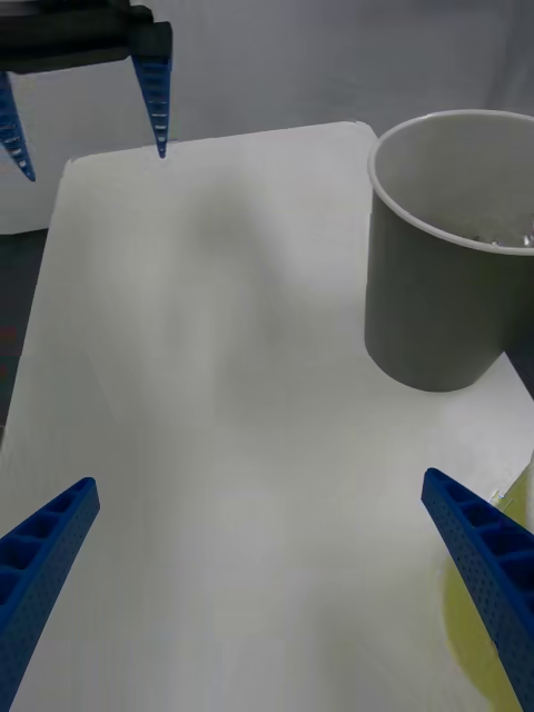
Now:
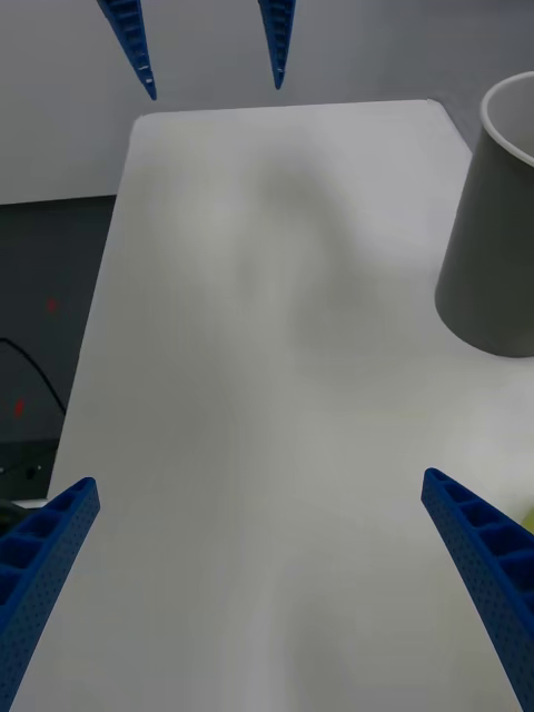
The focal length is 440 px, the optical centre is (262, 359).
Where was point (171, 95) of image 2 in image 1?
[114, 123]
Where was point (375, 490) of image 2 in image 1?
[304, 547]
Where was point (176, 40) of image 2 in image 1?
[112, 69]
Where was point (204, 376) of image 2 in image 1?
[132, 440]
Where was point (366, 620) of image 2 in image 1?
[296, 690]
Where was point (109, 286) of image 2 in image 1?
[36, 350]
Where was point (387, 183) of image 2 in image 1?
[316, 214]
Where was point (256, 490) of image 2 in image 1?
[185, 559]
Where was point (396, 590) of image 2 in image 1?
[326, 654]
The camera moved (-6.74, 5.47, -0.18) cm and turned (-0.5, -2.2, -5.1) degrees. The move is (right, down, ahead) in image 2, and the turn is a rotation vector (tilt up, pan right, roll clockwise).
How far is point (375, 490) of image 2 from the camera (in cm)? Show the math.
Same point in image 1: (304, 547)
Lens distortion: small
Corrected for the turn = (304, 547) rotated by (0.5, 2.2, 5.1) degrees = (304, 547)
Shift in x = 304 - 375 = -71 px
Pixels from centre = 304 - 262 = 42 px
Depth = (focal length * move right - pixels from centre * move ahead) / shift = (440 * (-6.74) - 42 * (-0.18)) / (-71) = (-2965.6 - (-7.56)) / (-71) = -2958.04 / (-71) = 41.7 cm
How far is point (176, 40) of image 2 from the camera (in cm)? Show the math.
Same point in image 1: (112, 69)
Lens distortion: too large to triangulate
Depth by eye ~ 146.2 cm
